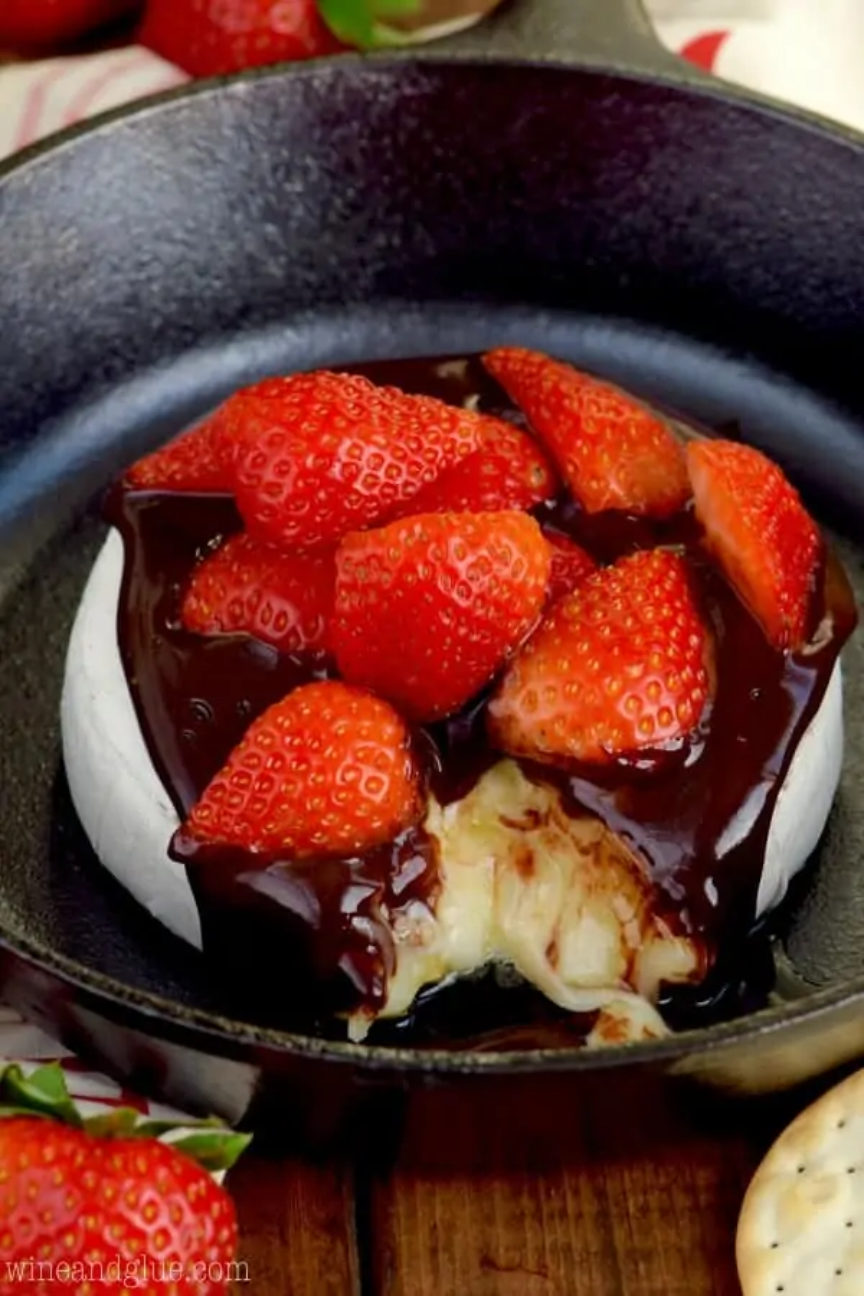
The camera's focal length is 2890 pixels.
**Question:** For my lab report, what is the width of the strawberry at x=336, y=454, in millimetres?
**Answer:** 22 mm

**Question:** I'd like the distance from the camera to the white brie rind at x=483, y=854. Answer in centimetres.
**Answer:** 40.6 cm

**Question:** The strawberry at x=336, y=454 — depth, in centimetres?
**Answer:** 40.8 cm

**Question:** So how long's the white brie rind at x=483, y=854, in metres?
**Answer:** 0.101 m

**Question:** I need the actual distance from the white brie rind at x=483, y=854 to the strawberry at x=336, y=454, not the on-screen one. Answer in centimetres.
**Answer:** 6.0 cm

